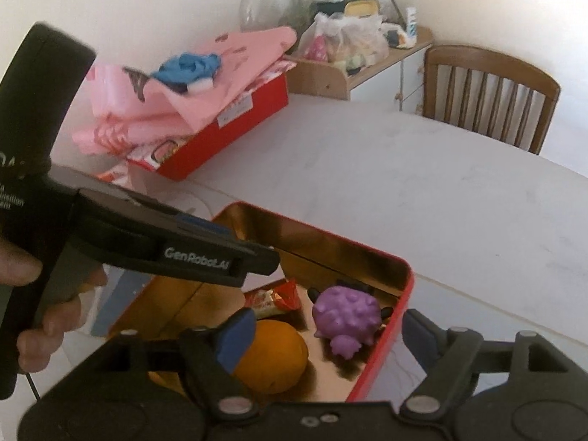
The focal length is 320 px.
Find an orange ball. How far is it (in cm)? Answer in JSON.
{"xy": [273, 363], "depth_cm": 19.3}
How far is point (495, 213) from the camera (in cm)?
34.2
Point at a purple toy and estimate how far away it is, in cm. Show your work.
Position in the image: (347, 315)
Edge pixels: (329, 339), (358, 289)
Size in pixels = √((358 - 329)² + (339 - 289)²) = 58 px
Real size ≈ 4.1 cm
Distance = focal length × real size / size in pixels = 320 × 4.1 / 58 = 22.6 cm
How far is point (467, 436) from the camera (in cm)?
4.5
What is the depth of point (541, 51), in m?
0.707
